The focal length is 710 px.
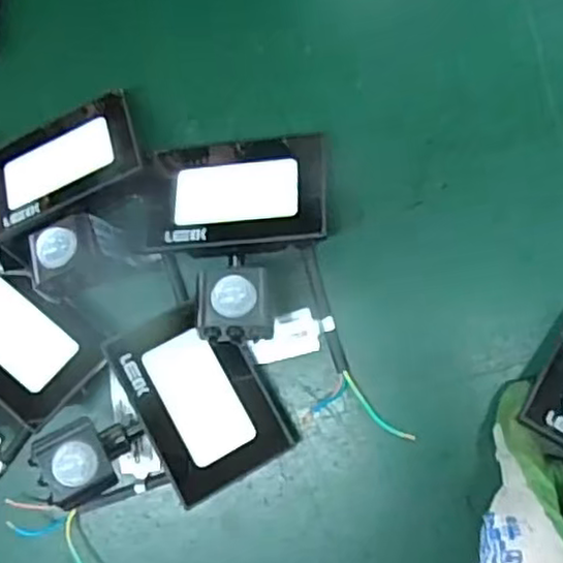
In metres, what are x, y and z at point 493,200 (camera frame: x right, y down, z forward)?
(0.129, -0.049, 0.438)

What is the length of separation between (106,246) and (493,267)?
9.12 inches

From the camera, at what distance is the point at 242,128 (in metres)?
0.46

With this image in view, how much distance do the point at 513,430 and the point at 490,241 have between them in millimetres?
119

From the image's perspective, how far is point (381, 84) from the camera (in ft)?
1.48

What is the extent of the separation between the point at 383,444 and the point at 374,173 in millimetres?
167

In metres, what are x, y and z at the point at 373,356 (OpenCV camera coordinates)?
(0.057, 0.046, 0.439)

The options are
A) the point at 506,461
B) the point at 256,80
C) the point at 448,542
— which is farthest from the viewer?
the point at 256,80

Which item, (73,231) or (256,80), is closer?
(73,231)

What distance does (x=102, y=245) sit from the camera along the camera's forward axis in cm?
40.2

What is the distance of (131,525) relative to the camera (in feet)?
1.47

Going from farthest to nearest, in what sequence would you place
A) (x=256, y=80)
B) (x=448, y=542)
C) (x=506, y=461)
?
(x=256, y=80) > (x=448, y=542) > (x=506, y=461)

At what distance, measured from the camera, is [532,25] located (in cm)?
44.1

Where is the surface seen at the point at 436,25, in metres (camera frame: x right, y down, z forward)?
(0.097, -0.161, 0.453)

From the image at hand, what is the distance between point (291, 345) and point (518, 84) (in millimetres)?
211

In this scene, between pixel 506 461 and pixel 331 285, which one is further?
pixel 331 285

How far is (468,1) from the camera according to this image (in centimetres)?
45.1

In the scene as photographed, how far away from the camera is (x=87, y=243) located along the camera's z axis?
396 millimetres

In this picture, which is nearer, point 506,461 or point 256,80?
point 506,461

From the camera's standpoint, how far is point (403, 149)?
446 millimetres

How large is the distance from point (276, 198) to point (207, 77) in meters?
0.11

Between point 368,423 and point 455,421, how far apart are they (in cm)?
5.2

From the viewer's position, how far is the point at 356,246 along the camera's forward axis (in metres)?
0.44
